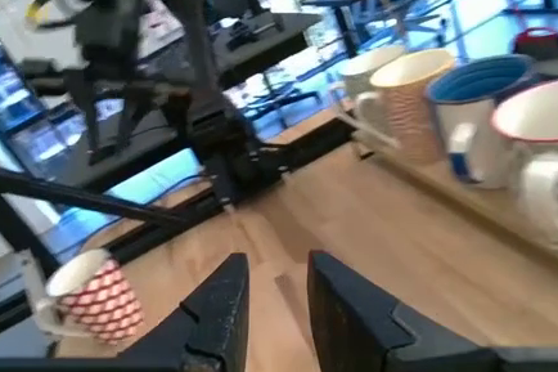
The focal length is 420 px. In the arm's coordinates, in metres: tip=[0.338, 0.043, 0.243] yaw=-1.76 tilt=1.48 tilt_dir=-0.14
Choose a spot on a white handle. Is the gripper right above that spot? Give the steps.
White handle: at (543, 173)
Going straight down, the gripper lands: below the picture
Gap right in the picture ~ 0.144 m
Gap up in the picture ~ 0.148 m
Picture right, in the arm's axes = (cos(yaw), sin(yaw)) = (cos(-1.76), sin(-1.76)) = (-0.188, -0.982)
Picture up, in the arm's axes = (-sin(yaw), cos(yaw)) = (0.982, -0.188)
Move = gap right * picture right + gap up * picture up = 0.144 * (-0.188, -0.982) + 0.148 * (0.982, -0.188) = (0.118, -0.169) m
New position = tip + move = (0.338, 0.043) + (0.118, -0.169) = (0.456, -0.126) m
Length of the move = sqrt(0.118**2 + (-0.169)**2) = 0.206 m
Lined up (within 0.02 m)? 0.206 >= 0.02, so no
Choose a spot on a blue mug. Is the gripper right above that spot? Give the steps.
Blue mug: at (466, 94)
Going straight down, the gripper lands: below the picture
Gap right in the picture ~ 0.166 m
Gap up in the picture ~ 0.288 m
Picture right, in the arm's axes = (cos(yaw), sin(yaw)) = (cos(-1.76), sin(-1.76)) = (-0.188, -0.982)
Picture up, in the arm's axes = (-sin(yaw), cos(yaw)) = (0.982, -0.188)
Move = gap right * picture right + gap up * picture up = 0.166 * (-0.188, -0.982) + 0.288 * (0.982, -0.188) = (0.252, -0.217) m
New position = tip + move = (0.338, 0.043) + (0.252, -0.217) = (0.590, -0.174) m
Length of the move = sqrt(0.252**2 + (-0.217)**2) = 0.333 m
Lined up (within 0.02 m)? 0.333 >= 0.02, so no
